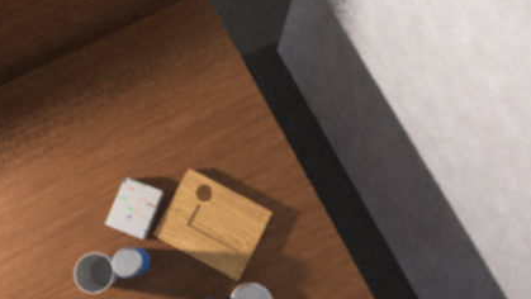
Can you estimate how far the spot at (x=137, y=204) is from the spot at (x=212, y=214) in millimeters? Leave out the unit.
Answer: 152
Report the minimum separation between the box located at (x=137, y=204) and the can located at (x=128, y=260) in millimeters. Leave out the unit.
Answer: 18
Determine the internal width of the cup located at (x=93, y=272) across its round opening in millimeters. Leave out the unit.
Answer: 70
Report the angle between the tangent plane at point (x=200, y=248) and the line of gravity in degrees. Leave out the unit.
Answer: 90
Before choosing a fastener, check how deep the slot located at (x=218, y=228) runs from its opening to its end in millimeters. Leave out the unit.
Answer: 4
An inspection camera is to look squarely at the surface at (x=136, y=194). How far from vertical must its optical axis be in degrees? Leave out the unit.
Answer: 0
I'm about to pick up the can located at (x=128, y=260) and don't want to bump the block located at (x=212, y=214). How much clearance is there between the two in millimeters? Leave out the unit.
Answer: 35
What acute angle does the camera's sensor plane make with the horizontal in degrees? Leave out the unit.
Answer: 11
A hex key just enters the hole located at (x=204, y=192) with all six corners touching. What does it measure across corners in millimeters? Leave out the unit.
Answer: 36
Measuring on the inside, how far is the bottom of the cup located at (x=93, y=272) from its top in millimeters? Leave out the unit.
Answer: 100
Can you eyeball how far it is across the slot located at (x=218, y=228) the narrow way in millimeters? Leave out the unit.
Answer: 48
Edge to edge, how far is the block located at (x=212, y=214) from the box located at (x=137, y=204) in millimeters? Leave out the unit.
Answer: 14
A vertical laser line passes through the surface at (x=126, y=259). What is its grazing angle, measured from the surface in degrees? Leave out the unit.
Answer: 90
